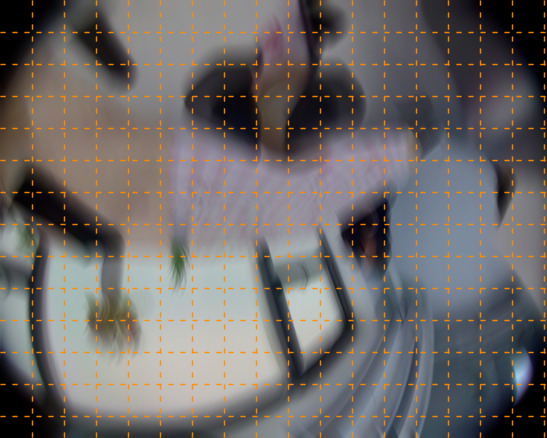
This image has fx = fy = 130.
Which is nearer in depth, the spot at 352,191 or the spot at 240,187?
The spot at 240,187 is closer to the camera.
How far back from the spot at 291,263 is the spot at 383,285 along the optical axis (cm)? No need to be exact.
About 28 centimetres further away.
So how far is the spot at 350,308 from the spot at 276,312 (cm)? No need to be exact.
That's roughly 103 centimetres.
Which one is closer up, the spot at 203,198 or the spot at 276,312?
That would be the spot at 203,198.
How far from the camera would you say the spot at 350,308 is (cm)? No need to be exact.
Looks like 122 centimetres.
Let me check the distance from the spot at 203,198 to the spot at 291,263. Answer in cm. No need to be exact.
About 114 centimetres.
